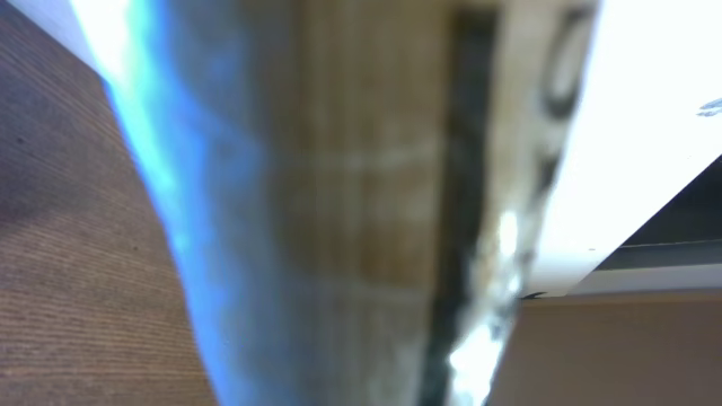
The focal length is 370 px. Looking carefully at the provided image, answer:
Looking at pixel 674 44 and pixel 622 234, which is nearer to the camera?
pixel 674 44

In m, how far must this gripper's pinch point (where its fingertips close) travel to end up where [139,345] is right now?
0.173

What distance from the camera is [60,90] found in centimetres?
18.0

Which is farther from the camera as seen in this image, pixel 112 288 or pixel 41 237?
pixel 112 288

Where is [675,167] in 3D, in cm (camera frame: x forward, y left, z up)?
(27.7, -24.2, 2.6)

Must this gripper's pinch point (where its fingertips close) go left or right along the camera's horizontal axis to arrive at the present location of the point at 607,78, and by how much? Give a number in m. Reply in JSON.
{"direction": "right", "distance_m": 0.138}

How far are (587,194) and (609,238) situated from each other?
0.447ft

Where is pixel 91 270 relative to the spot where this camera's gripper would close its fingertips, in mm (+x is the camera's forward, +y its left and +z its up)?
(90, 135, 0)

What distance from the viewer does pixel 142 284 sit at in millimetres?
213

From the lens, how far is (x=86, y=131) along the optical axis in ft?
0.626

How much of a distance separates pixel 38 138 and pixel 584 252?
537 millimetres

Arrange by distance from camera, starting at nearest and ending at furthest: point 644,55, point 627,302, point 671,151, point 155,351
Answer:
point 644,55 → point 155,351 → point 671,151 → point 627,302

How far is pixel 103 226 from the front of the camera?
19.3 cm

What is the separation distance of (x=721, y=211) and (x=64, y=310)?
0.578 metres

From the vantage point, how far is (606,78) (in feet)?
0.658

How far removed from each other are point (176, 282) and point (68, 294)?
0.232 feet

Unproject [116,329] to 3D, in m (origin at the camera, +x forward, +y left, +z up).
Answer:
(0.194, 0.129, -0.069)

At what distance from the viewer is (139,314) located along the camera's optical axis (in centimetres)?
20.8

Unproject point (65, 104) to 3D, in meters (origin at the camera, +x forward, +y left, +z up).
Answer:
(0.182, 0.147, 0.049)

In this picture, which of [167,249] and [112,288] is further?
[167,249]

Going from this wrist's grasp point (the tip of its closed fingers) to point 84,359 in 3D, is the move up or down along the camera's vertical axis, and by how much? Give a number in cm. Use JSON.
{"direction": "down", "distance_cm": 4.1}

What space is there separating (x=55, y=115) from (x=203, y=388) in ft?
0.629

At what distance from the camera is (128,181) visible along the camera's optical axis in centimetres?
21.3

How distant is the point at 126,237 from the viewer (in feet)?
0.680

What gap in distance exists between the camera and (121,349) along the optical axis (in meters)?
0.195

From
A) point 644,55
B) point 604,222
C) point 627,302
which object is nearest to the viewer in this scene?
point 644,55
